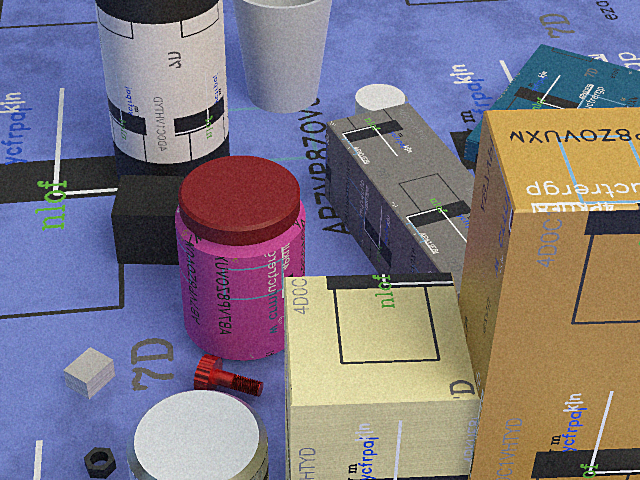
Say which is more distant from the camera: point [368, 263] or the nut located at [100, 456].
Point [368, 263].
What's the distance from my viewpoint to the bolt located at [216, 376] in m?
0.693 m.
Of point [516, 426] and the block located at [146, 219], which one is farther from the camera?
The block located at [146, 219].
